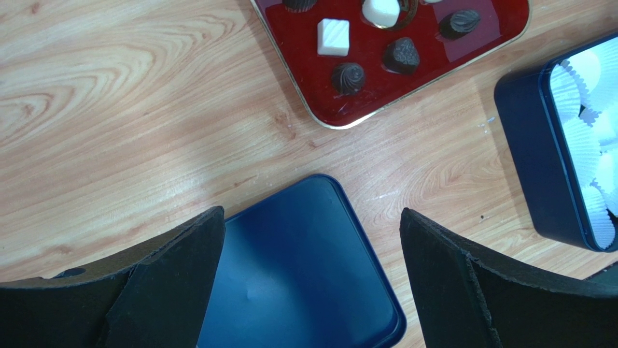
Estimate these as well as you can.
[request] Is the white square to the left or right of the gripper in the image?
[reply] right
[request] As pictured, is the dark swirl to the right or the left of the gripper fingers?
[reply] right
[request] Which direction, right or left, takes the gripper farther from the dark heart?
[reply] left
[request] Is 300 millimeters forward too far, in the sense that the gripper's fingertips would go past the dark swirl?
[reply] yes
